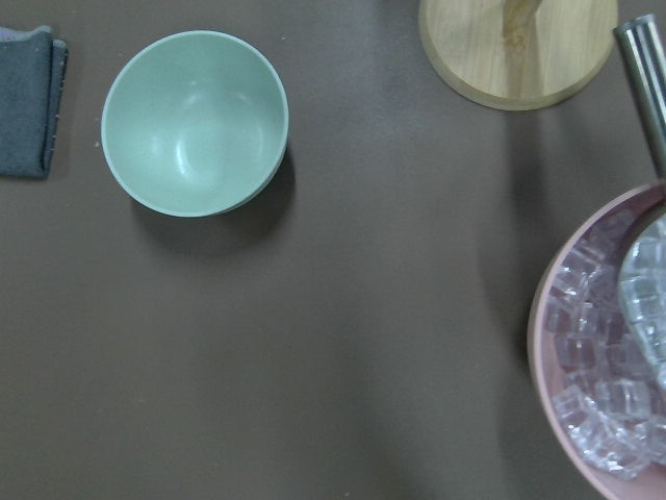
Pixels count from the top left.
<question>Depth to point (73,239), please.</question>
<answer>~0.392 m</answer>
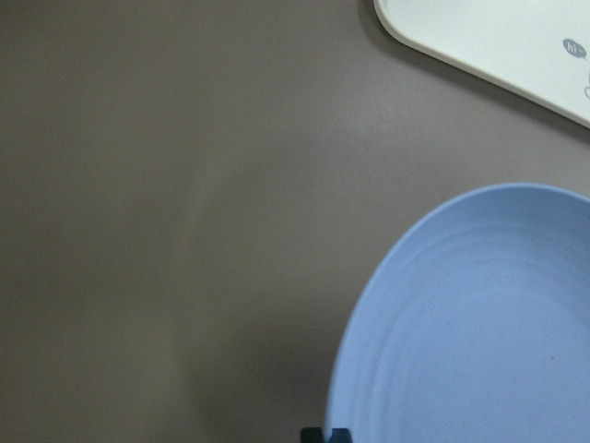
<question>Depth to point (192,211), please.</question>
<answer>~0.247 m</answer>
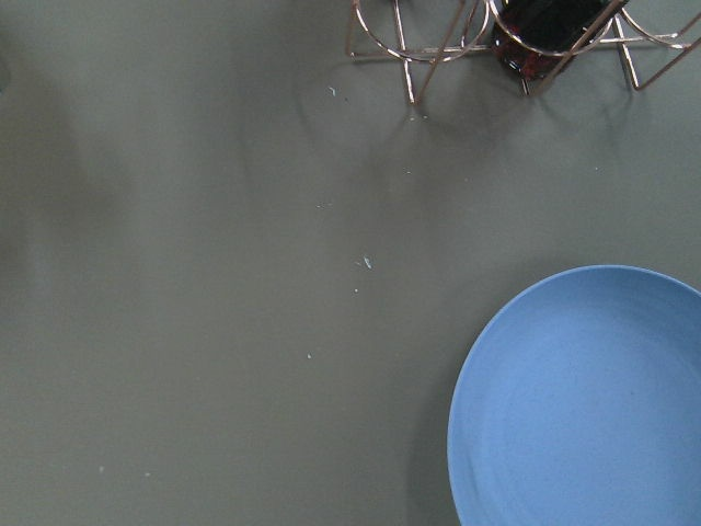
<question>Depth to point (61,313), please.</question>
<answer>~0.319 m</answer>
